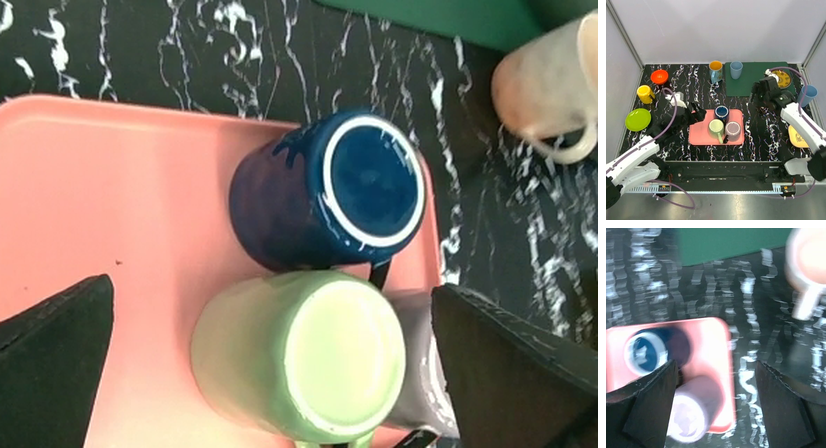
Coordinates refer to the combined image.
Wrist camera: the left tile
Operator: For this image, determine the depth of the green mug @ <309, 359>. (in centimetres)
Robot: 24.3 centimetres
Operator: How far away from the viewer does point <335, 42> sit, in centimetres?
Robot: 40.6 centimetres
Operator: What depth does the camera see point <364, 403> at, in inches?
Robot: 10.1 inches
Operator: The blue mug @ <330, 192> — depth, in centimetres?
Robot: 27.0 centimetres
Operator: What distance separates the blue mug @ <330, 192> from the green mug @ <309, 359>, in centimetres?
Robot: 8.2 centimetres
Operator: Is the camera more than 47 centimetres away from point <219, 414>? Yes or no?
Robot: no
